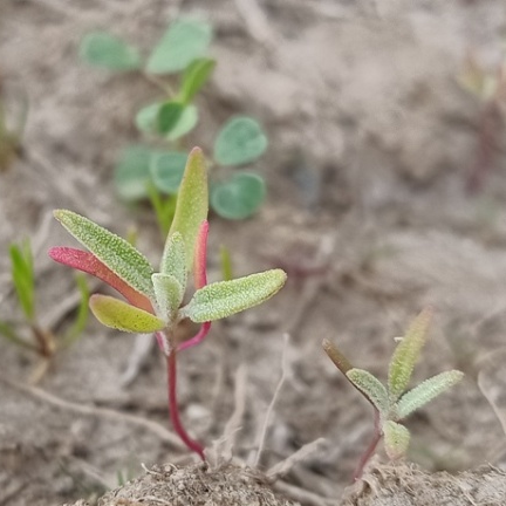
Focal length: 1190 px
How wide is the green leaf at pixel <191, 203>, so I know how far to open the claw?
0.4 centimetres.
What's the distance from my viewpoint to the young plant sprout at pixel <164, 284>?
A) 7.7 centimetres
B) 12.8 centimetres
B
